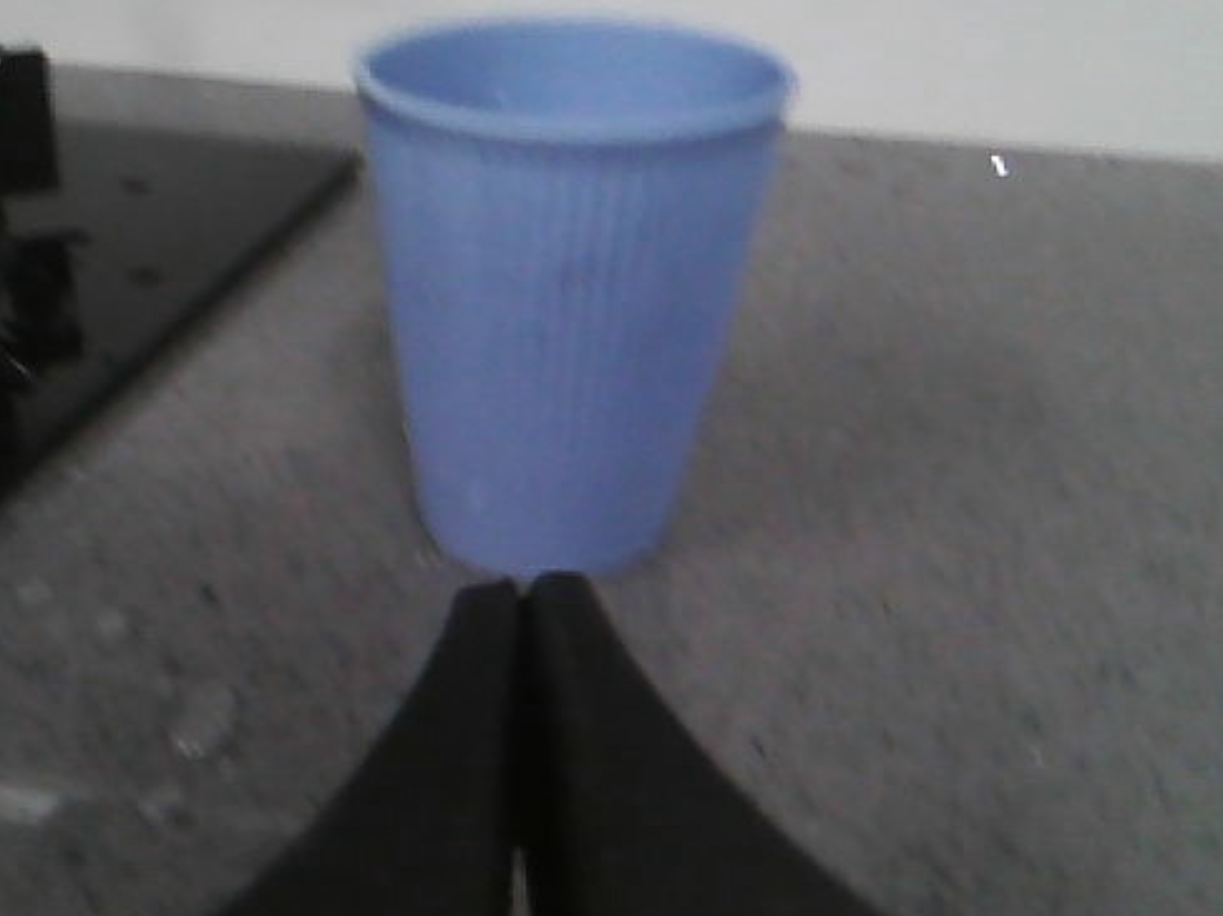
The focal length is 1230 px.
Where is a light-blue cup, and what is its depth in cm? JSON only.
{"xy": [575, 167], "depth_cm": 20.2}
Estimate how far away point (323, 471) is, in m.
0.29
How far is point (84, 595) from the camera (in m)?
0.25
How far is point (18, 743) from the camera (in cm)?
21.3
